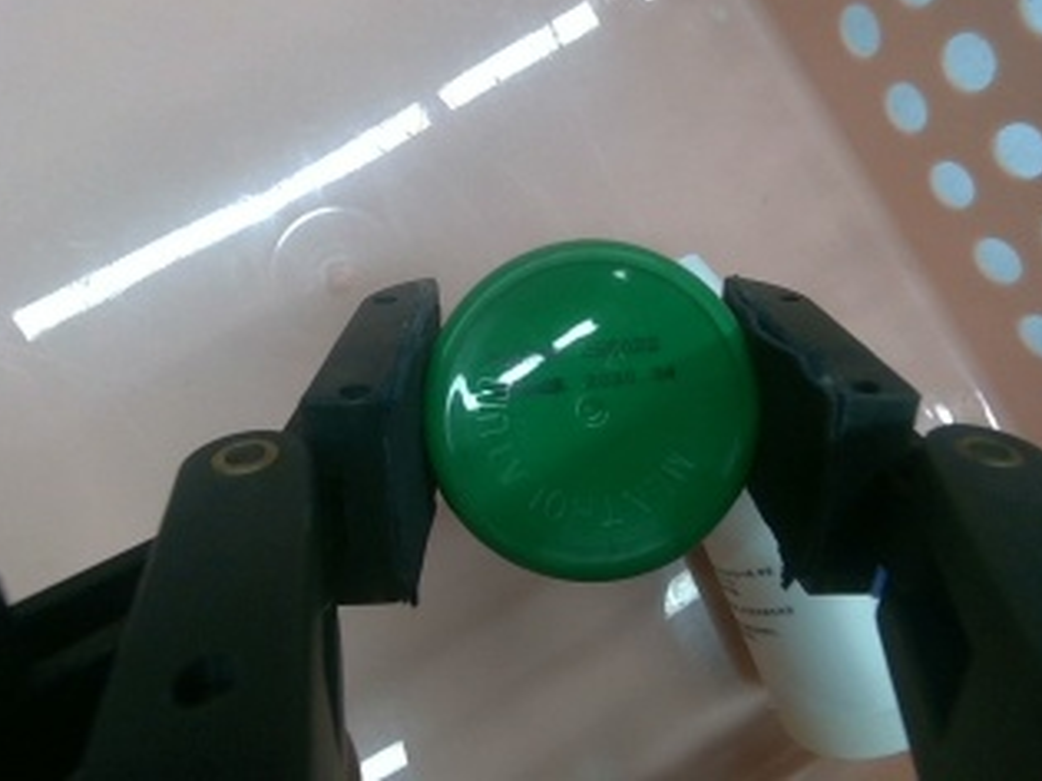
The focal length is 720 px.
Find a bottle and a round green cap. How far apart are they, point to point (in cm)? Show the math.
Bottle: at (815, 646), depth: about 10.6 cm
Round green cap: at (593, 412), depth: about 8.9 cm
Gap in the image plane: about 5.0 cm
Depth gap = 10.6 - 8.9 = 1.7 cm
Distance = sqrt(gap in the image plane^2 + depth gap^2) = sqrt(5.0^2 + 1.7^2) = 5.3 cm
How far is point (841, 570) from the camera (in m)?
0.083
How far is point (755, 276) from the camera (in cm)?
13.9
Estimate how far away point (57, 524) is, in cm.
13.1
